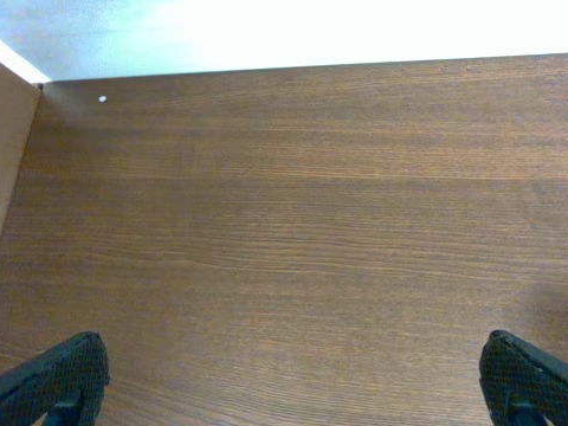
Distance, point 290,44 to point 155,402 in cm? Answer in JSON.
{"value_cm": 42.0}
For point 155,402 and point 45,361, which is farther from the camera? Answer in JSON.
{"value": "point 155,402"}
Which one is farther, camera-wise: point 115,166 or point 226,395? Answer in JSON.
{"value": "point 115,166"}
